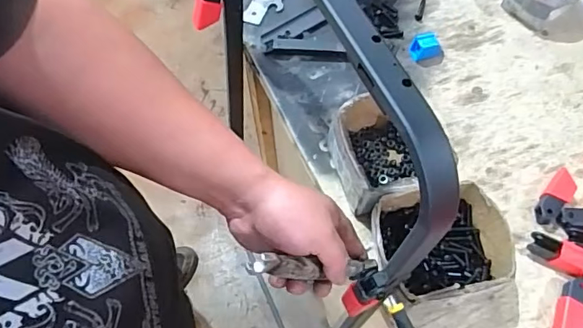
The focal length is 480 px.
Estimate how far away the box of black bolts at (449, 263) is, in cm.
63.0
